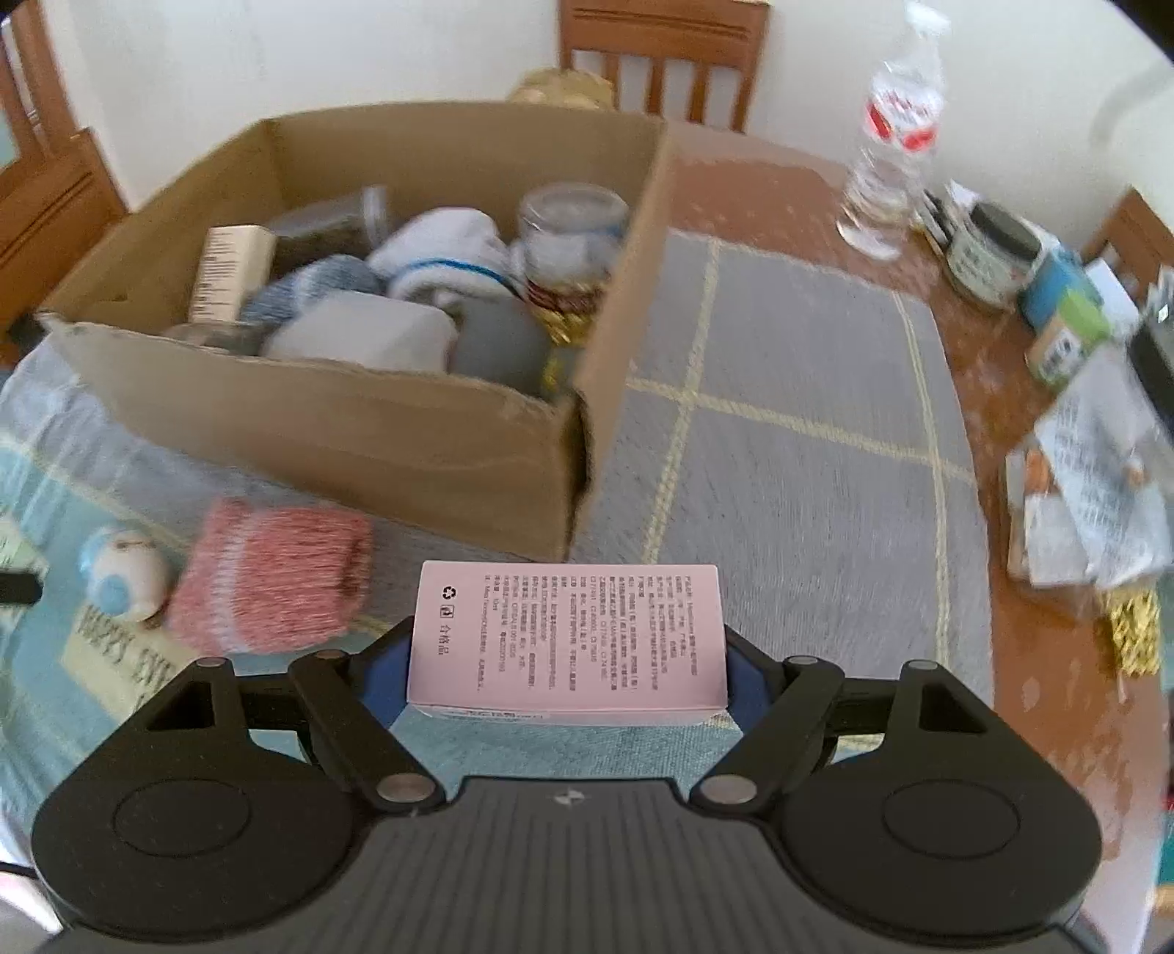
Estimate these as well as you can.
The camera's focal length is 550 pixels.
Q: Suppose scene points in front of the lens get negative z values. Which object's z is the minimum of the two, the pink sock at 272,580 or the dark-lidded jar? Return JSON.
A: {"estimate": "the dark-lidded jar"}
Q: Which way would a fan aimed from the dark-lidded jar at the pink sock at 272,580 push the air, right or left as seen by the camera? Return JSON.
A: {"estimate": "left"}
Q: Suppose wrapping paper unrolled sideways across the frame reached the dark-lidded jar first and the pink sock at 272,580 second. Which edge, left or right, did it start at? Return JSON.
A: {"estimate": "right"}
Q: If an editor dragged the two together until they overlapped, respecting occlusion by depth, which of the dark-lidded jar or the ball would stay fully visible? Return JSON.
A: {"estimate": "the ball"}
Q: Starting from the middle of the photo, should the arm slide right or left to avoid the ball? Return JSON.
A: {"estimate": "right"}
